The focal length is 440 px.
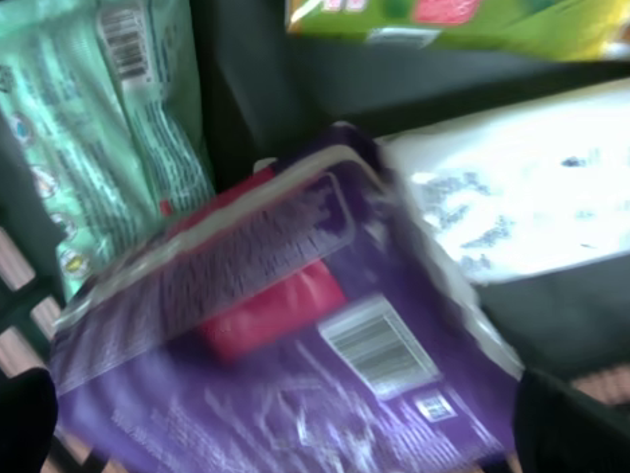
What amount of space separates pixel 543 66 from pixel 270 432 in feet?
0.51

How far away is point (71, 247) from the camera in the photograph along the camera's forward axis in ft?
0.55

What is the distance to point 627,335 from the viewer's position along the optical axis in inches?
7.67

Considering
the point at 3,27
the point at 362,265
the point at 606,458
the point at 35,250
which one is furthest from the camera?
the point at 35,250

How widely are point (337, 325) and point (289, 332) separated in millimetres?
12

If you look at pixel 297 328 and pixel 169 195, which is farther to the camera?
pixel 169 195

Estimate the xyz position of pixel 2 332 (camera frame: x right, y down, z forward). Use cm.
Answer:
(-12.0, 3.7, 15.5)

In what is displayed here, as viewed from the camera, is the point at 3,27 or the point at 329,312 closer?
the point at 329,312

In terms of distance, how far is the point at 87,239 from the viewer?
166 mm

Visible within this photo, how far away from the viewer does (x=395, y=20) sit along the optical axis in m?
0.12

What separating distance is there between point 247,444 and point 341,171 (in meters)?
0.08

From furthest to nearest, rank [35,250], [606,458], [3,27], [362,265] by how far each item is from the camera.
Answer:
[35,250]
[3,27]
[362,265]
[606,458]

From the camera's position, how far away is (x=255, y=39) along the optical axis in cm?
16.1

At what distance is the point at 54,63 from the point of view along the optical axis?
0.471ft

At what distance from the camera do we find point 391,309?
105 millimetres

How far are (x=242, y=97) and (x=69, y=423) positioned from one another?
5.01 inches

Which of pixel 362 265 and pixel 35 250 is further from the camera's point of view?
pixel 35 250

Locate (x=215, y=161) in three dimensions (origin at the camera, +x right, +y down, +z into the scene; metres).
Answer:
(-0.041, -0.031, 0.177)

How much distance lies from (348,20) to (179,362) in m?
0.10

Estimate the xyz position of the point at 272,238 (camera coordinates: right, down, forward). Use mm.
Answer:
(-11, 1, 107)

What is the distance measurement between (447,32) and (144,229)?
0.12 meters

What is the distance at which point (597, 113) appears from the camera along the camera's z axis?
140 mm

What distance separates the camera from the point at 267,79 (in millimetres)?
166
